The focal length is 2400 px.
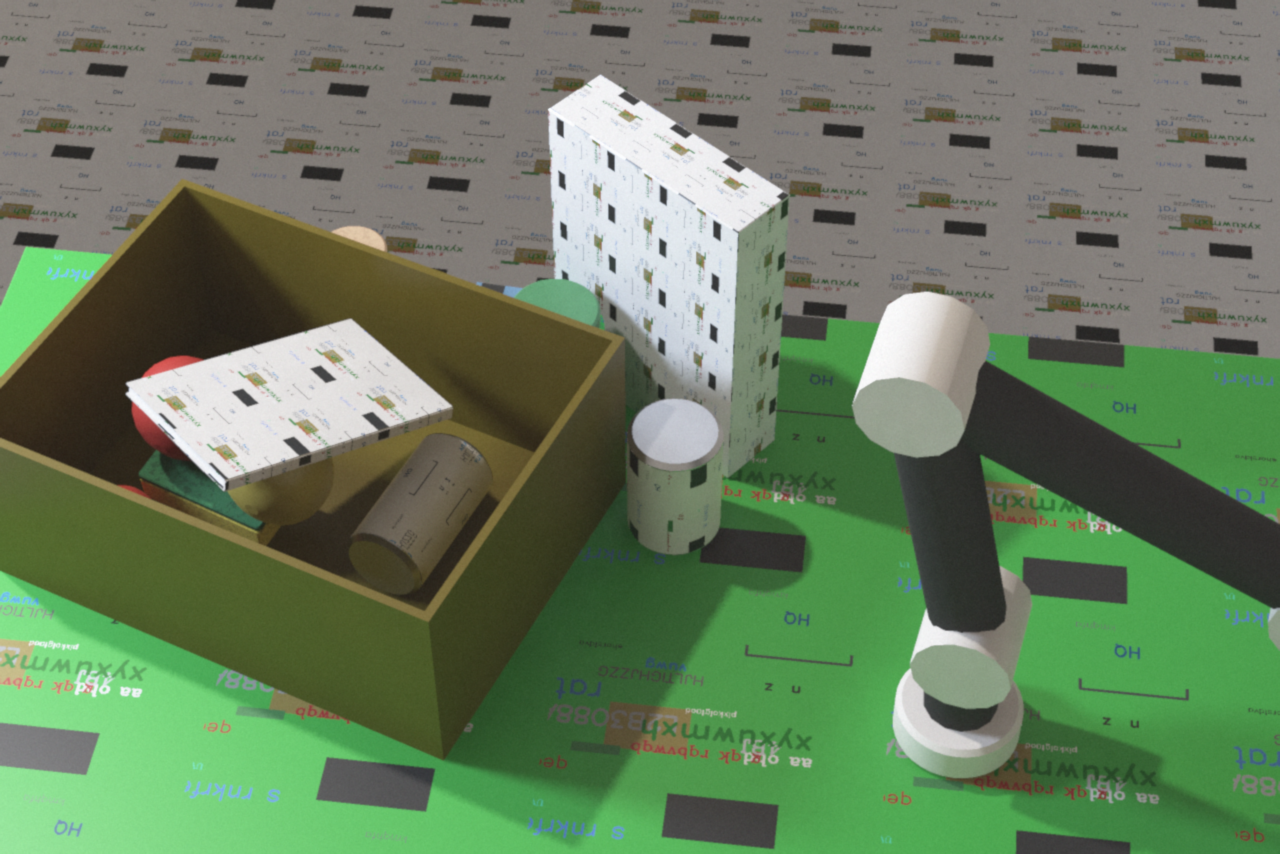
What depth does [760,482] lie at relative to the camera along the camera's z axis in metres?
1.947

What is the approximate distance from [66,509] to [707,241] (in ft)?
1.681

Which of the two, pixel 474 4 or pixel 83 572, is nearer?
pixel 83 572

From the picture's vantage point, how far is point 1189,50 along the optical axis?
3.697 m

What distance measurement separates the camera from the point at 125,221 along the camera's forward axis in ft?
11.303

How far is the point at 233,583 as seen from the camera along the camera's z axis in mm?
1729

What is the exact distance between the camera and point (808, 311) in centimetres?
332.5

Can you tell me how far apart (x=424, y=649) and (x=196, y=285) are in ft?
1.593

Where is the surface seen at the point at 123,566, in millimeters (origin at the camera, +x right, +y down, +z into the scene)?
(-385, 104, 1788)

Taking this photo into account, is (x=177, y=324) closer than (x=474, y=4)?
Yes

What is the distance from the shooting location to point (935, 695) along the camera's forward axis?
1.701 m

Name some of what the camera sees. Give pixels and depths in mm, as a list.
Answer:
- book [287, 403]: 1795 mm

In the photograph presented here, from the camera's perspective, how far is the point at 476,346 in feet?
6.238

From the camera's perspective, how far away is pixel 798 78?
3654mm

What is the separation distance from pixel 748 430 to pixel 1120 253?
63.19 inches

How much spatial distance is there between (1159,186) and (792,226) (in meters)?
0.544

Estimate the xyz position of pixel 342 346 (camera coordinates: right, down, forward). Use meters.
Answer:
(-0.232, -0.063, 1.870)
